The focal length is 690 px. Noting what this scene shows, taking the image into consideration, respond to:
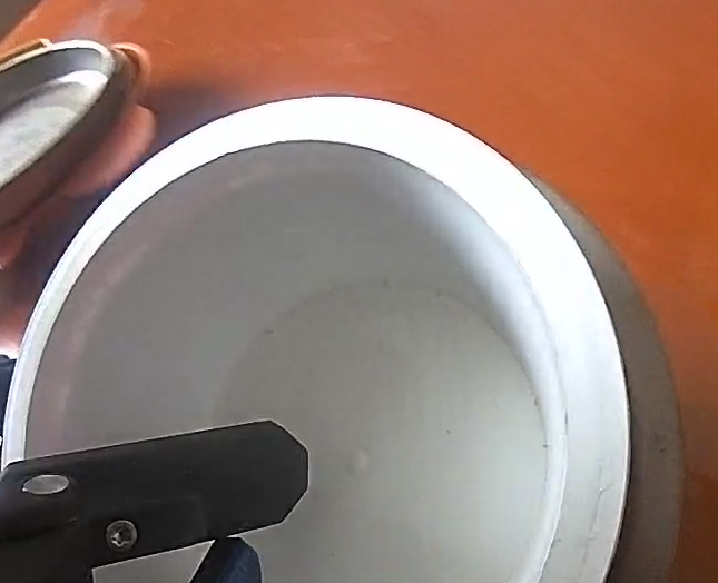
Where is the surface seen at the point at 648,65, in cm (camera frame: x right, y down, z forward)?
(10.8, -9.0, 23.7)

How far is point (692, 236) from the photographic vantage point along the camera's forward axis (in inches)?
7.38

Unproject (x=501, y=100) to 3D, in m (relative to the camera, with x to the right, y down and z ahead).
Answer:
(0.051, -0.072, 0.246)

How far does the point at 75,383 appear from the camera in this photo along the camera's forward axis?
12.7 centimetres

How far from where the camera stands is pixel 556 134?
0.23 meters

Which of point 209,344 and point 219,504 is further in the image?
point 209,344

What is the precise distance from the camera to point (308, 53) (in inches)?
12.04

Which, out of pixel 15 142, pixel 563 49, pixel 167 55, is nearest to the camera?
pixel 563 49

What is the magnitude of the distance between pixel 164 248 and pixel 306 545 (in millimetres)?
64

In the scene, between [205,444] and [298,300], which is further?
[298,300]

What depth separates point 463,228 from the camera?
103 millimetres

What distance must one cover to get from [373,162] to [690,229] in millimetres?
127

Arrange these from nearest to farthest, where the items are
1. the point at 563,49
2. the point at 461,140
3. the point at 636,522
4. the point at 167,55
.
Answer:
1. the point at 636,522
2. the point at 461,140
3. the point at 563,49
4. the point at 167,55

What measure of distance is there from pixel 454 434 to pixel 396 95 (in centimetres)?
17.7

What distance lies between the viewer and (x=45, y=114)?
314 millimetres

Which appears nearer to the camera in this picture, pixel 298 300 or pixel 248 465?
pixel 248 465

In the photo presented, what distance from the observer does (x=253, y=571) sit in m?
0.11

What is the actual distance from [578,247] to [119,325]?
88 mm

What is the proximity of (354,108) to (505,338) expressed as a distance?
4.8cm

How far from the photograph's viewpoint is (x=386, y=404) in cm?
13.1

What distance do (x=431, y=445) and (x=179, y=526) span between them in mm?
49

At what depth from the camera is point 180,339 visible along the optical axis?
13.7 cm

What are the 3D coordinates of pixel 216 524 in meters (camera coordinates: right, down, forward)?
(-0.024, 0.037, 0.106)
